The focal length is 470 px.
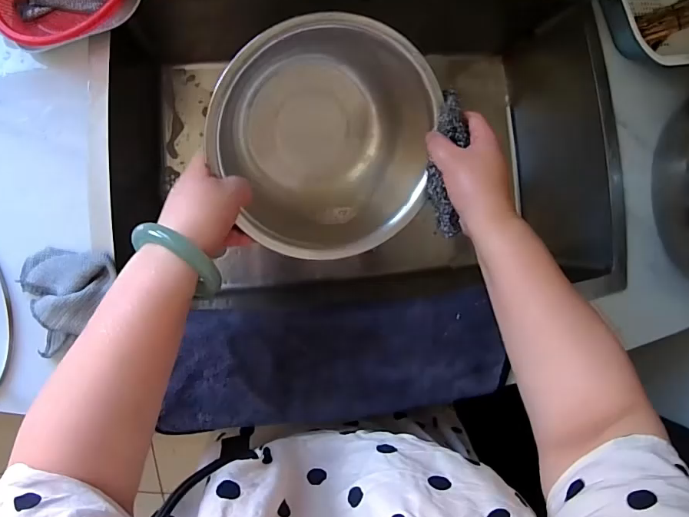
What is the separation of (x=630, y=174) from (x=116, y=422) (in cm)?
57.7

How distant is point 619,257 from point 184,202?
1.583 feet

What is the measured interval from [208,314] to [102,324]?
0.174 metres

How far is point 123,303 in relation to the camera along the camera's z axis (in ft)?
0.933

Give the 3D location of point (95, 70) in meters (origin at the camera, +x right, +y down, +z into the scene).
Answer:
(-0.241, -0.175, 0.383)

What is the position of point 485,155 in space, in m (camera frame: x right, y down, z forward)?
(0.119, -0.084, 0.377)

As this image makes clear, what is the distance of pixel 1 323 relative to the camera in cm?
38.2

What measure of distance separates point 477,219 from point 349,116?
175 mm

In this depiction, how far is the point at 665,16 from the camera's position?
412 millimetres

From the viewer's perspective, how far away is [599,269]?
509mm

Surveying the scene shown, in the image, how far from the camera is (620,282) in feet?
1.658

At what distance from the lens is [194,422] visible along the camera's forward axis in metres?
0.430

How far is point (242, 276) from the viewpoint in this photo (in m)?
0.913

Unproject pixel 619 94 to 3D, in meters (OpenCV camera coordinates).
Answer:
(0.346, -0.189, 0.490)

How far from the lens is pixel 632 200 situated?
497 mm

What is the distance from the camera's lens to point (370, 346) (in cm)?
44.0
